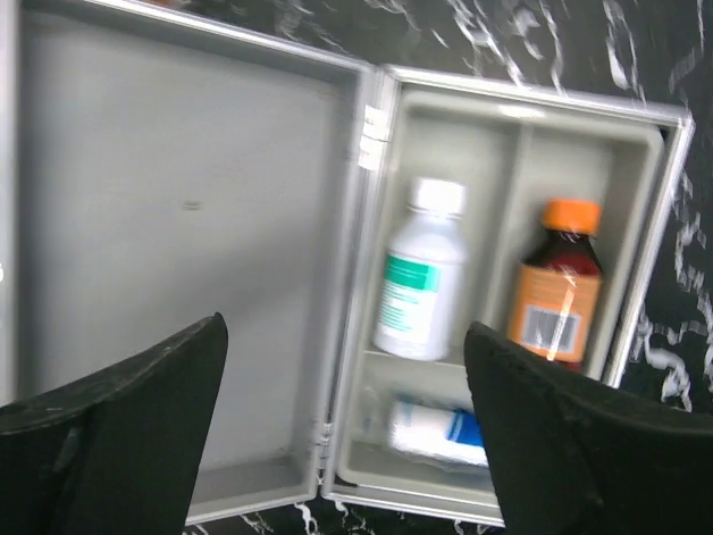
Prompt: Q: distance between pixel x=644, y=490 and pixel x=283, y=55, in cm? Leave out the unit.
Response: 22.1

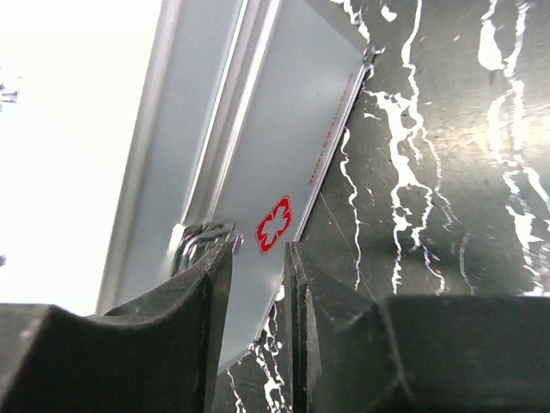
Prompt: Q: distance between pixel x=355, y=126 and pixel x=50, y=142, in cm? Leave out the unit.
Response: 17.5

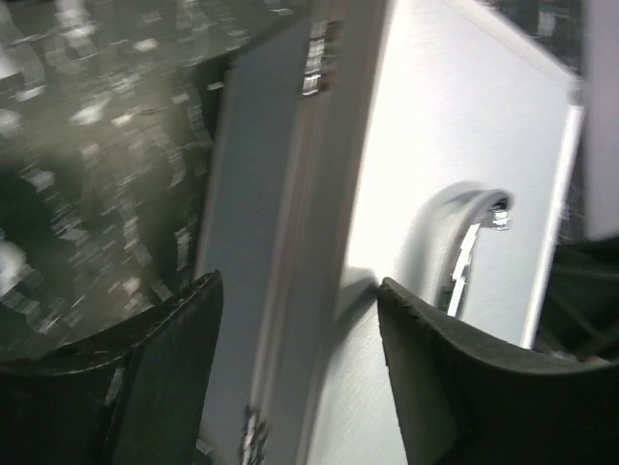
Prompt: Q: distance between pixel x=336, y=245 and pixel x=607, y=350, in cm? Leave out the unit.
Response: 21.2

